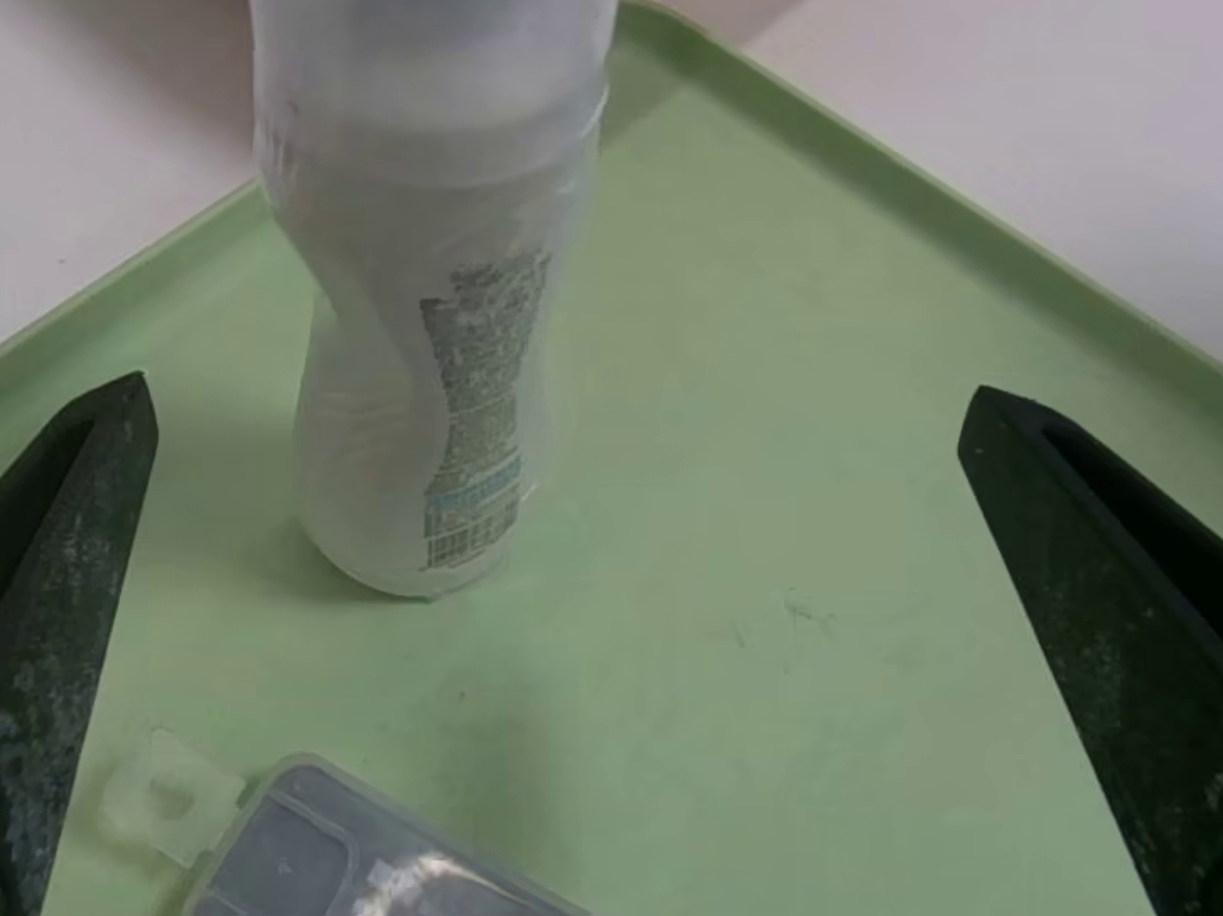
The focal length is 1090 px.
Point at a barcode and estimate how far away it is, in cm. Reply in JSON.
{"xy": [461, 545], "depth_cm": 19.5}
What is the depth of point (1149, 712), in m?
0.088
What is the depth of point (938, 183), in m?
0.262
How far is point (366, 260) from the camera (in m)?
0.129
